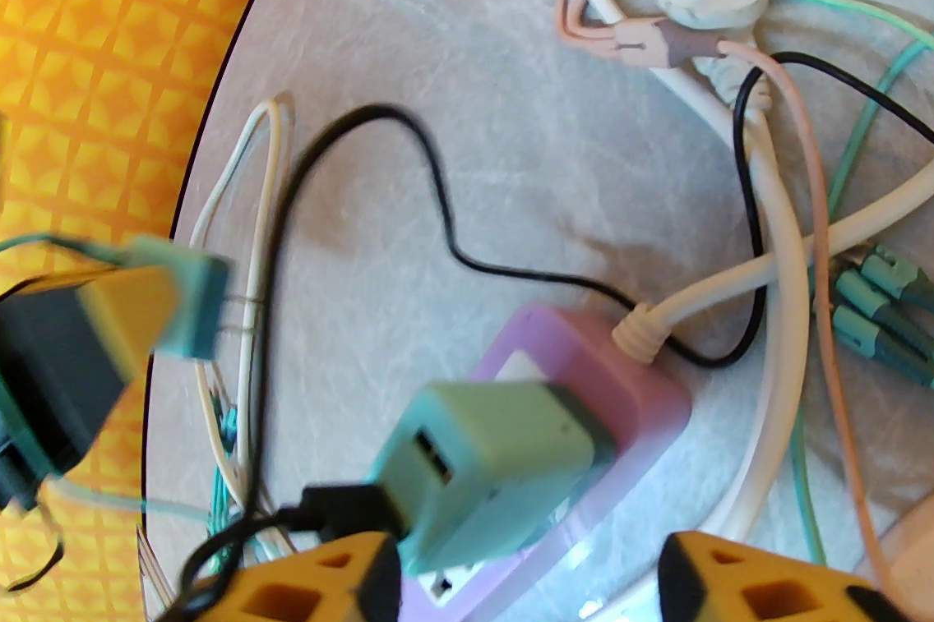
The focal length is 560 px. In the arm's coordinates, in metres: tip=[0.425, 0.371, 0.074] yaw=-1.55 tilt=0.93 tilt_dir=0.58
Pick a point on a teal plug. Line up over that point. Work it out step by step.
Teal plug: at (483, 464)
Going straight down, the gripper lands at: (665, 492)
Gap right in the image ≈ -0.006 m
Gap up in the image ≈ 0.014 m
Image right, in the arm's axes = (cos(yaw), sin(yaw)) = (cos(-1.55), sin(-1.55)) = (0.021, -1.000)
Image up, in the arm's axes = (-sin(yaw), cos(yaw)) = (1.000, 0.021)
Move = gap right × image right + gap up × image up = -0.006 × (0.021, -1.000) + 0.014 × (1.000, 0.021) = (0.014, 0.006) m
Goal = tip + move = (0.425, 0.371) + (0.014, 0.006) = (0.439, 0.377) m
Distance to move = √(0.014² + 0.006²) = 0.015 m
Lined up before the move (within 0.02 m)? 0.015 < 0.02, so yes
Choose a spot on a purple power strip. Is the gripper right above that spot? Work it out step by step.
Purple power strip: at (644, 409)
Going straight down, the gripper lands at: (665, 492)
Gap right in the image ≈ 0.006 m, ignoring height (the point only appears left of the landing spot because of the viewpoint)
Gap up in the image ≈ 0.024 m
Image right, in the arm's axes = (cos(yaw), sin(yaw)) = (cos(-1.55), sin(-1.55)) = (0.021, -1.000)
Image up, in the arm's axes = (-sin(yaw), cos(yaw)) = (1.000, 0.021)
Move = gap right × image right + gap up × image up = 0.006 × (0.021, -1.000) + 0.024 × (1.000, 0.021) = (0.024, -0.005) m
Goal = tip + move = (0.425, 0.371) + (0.024, -0.005) = (0.449, 0.366) m
Distance to move = √(0.024² + (-0.005)²) = 0.025 m
Lined up (within 0.02 m)? 0.025 ≥ 0.02, so no
